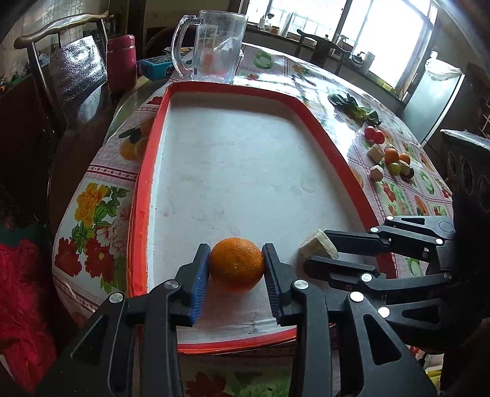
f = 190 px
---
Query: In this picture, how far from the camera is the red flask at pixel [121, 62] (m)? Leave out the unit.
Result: 0.256
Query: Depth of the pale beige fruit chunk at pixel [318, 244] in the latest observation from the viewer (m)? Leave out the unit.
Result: 0.127
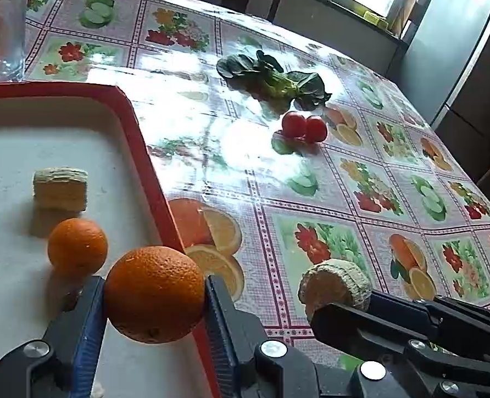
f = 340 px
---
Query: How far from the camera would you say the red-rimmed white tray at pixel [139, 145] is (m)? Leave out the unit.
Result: 0.246
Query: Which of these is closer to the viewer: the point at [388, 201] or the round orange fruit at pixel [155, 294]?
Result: round orange fruit at pixel [155, 294]
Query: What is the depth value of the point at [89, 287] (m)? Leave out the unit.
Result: 0.099
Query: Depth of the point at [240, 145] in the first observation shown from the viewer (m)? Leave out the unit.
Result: 0.209
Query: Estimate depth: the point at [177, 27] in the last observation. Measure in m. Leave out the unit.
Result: 0.454
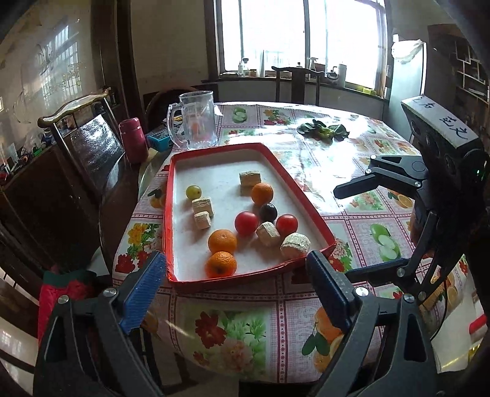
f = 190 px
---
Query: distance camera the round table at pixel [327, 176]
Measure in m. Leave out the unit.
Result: 0.365
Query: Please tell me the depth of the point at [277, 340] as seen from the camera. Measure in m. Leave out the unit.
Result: 0.149
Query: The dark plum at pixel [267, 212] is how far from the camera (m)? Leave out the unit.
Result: 0.263
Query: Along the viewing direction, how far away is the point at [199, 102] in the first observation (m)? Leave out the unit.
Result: 0.243
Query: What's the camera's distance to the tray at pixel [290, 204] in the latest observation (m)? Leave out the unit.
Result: 0.301
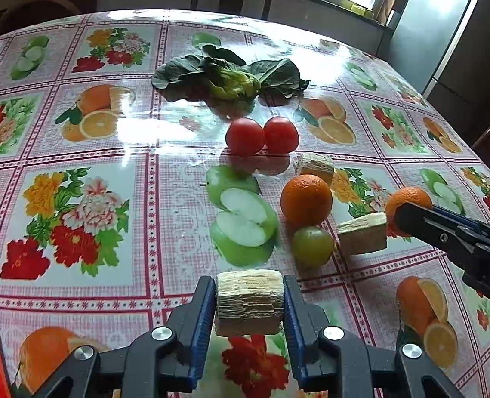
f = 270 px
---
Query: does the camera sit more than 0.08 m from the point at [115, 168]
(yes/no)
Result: yes
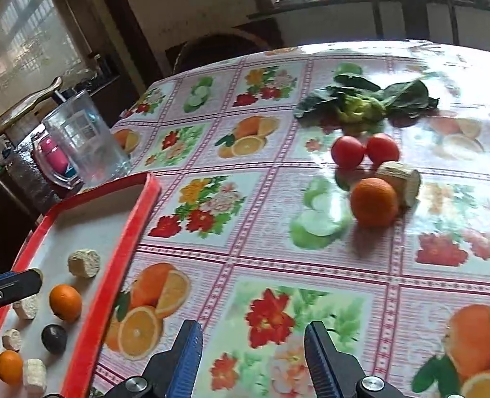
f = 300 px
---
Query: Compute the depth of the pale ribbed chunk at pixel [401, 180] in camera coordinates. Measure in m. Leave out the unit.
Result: 0.200
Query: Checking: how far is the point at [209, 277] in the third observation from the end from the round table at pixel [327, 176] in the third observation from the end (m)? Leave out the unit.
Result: 0.312
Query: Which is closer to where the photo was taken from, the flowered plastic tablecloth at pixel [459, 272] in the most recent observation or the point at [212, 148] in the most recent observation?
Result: flowered plastic tablecloth at pixel [459, 272] in the most recent observation
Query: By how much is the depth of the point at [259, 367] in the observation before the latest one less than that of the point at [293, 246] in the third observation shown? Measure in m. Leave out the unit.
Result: 0.082
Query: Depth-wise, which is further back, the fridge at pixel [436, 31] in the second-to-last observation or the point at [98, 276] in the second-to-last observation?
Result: fridge at pixel [436, 31] in the second-to-last observation
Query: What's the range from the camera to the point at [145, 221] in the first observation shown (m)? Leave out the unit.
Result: 0.121
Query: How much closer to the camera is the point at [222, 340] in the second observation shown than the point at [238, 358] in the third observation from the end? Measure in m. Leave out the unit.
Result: 0.055
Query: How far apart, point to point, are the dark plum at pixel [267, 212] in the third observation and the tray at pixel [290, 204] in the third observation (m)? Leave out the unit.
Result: 0.061
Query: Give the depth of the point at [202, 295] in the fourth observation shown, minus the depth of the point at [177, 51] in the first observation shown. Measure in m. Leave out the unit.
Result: -0.102
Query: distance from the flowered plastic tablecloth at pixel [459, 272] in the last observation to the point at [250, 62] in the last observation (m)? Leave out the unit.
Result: 0.456
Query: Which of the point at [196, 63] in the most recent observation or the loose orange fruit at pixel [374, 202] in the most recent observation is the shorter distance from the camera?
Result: loose orange fruit at pixel [374, 202] in the most recent observation
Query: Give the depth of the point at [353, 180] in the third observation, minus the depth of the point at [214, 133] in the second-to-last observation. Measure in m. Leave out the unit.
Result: -0.054
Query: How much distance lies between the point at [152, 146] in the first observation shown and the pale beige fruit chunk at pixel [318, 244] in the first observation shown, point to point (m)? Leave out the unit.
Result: 0.160
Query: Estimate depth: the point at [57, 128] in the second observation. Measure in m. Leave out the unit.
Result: 0.253
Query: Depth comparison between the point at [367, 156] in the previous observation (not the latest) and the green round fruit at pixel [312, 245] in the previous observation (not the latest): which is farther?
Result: point at [367, 156] in the previous observation (not the latest)
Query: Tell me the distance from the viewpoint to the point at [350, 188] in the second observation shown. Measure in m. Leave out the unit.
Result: 0.388
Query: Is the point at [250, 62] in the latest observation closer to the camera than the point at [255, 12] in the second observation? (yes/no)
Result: yes
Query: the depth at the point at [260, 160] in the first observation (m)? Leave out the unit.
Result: 0.201
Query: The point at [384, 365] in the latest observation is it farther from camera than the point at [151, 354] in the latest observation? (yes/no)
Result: no
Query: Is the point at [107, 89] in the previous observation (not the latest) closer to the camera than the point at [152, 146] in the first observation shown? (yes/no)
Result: no
